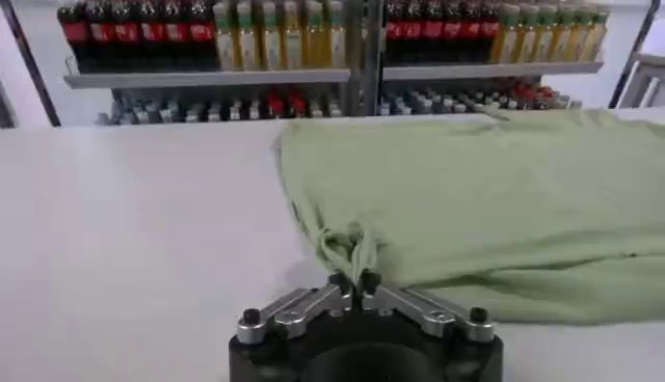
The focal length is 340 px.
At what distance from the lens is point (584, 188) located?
36.5 cm

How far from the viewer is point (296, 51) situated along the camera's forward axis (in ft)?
3.711

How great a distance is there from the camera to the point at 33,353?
0.641 feet

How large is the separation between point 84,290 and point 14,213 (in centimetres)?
15.0

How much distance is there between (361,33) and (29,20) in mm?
1397

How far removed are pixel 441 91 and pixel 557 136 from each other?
108.6cm

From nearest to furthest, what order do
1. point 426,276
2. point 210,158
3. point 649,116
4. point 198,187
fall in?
point 426,276, point 198,187, point 210,158, point 649,116

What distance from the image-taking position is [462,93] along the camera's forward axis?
57.81 inches

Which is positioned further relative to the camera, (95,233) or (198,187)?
(198,187)

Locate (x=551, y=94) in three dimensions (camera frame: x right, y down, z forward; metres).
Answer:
(0.895, -0.414, 1.398)

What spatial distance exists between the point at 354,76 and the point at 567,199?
924 millimetres

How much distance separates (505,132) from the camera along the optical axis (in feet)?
1.615

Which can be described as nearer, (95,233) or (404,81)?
(95,233)

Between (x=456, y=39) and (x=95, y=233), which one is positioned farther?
(x=456, y=39)

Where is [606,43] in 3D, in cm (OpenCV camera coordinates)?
(160.6, -89.9, 200.4)

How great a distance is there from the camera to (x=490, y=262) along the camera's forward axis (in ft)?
0.862

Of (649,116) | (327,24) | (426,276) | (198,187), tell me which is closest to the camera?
(426,276)

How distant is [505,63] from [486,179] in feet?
3.642

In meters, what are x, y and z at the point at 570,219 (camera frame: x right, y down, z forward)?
(0.218, 0.022, 0.312)

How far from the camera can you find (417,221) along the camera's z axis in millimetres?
312

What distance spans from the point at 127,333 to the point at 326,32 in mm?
1121

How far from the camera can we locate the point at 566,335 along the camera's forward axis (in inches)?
8.55

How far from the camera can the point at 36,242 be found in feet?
0.909
